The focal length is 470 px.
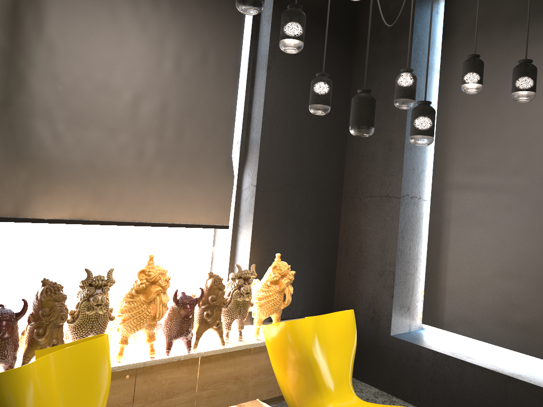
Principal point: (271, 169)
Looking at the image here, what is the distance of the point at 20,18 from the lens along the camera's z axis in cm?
299

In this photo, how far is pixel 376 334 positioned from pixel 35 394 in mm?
3110

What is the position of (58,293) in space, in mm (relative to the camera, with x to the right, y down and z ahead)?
(-1160, 673, 2550)

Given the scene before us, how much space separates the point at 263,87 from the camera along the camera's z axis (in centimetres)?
406

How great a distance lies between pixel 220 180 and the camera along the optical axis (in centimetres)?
401

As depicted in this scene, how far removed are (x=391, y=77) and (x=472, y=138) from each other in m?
0.91

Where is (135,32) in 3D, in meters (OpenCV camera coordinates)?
(-1.02, -1.03, 3.51)

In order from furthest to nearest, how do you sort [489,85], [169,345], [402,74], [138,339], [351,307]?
1. [351,307]
2. [489,85]
3. [138,339]
4. [169,345]
5. [402,74]

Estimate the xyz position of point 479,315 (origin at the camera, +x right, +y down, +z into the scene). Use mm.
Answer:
(1755, 1231, 3966)

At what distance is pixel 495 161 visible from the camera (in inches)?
157

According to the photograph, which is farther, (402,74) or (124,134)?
(124,134)

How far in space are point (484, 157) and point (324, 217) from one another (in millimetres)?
1528

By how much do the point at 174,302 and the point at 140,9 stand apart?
2.16 m

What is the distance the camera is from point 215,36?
13.0 feet

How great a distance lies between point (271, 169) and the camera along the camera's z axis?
4098 mm

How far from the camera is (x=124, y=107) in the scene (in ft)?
11.4

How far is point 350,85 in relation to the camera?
4.75m

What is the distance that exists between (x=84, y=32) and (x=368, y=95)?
210 centimetres

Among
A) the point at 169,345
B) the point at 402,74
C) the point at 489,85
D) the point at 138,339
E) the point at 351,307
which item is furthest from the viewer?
the point at 351,307

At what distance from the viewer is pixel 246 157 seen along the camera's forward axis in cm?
414

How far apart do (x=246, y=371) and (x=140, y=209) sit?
144cm

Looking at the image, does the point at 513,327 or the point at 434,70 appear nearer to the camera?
the point at 513,327

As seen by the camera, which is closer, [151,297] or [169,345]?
[151,297]
